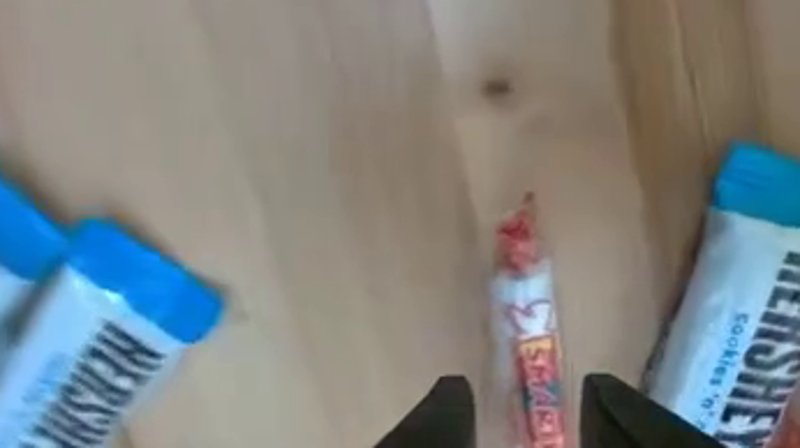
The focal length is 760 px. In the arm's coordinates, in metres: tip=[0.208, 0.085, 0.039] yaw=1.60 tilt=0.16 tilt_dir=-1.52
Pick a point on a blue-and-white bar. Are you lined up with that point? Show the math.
Blue-and-white bar: at (757, 329)
Where the gripper would land: (566, 293)
Gap right in the image: about 0.037 m
Gap up in the image: about -0.003 m
Image right, in the arm's axes = (cos(yaw), sin(yaw)) = (cos(1.60), sin(1.60)) = (-0.029, 1.000)
Image up, in the arm's axes = (-sin(yaw), cos(yaw)) = (-1.000, -0.029)
Move = gap right * image right + gap up * image up = 0.037 * (-0.029, 1.000) + (-0.003) * (-1.000, -0.029) = (0.002, 0.037) m
New position = tip + move = (0.208, 0.085) + (0.002, 0.037) = (0.210, 0.122) m
Length of the move = sqrt(0.002^2 + 0.037^2) = 0.037 m
Lined up (within 0.02 m)? 0.037 >= 0.02, so no
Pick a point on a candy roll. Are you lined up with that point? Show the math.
Candy roll: at (537, 372)
Where the gripper would land: (566, 293)
Gap right in the image: about -0.005 m
Gap up in the image: about -0.017 m
Image right, in the arm's axes = (cos(yaw), sin(yaw)) = (cos(1.60), sin(1.60)) = (-0.029, 1.000)
Image up, in the arm's axes = (-sin(yaw), cos(yaw)) = (-1.000, -0.029)
Move = gap right * image right + gap up * image up = -0.005 * (-0.029, 1.000) + (-0.017) * (-1.000, -0.029) = (0.017, -0.005) m
New position = tip + move = (0.208, 0.085) + (0.017, -0.005) = (0.225, 0.080) m
Length of the move = sqrt(0.017^2 + (-0.005)^2) = 0.018 m
Lined up (within 0.02 m)? 0.018 < 0.02, so yes
